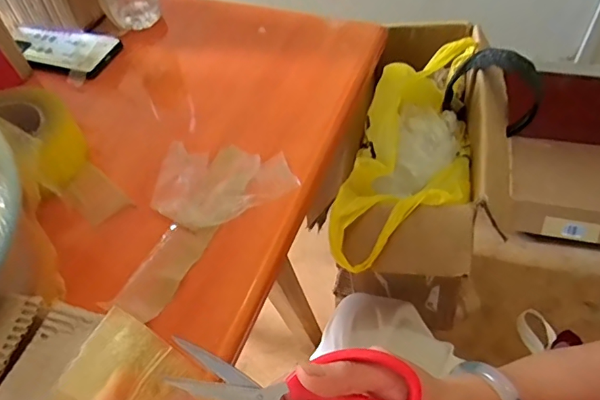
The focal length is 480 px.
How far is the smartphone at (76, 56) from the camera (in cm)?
62.6
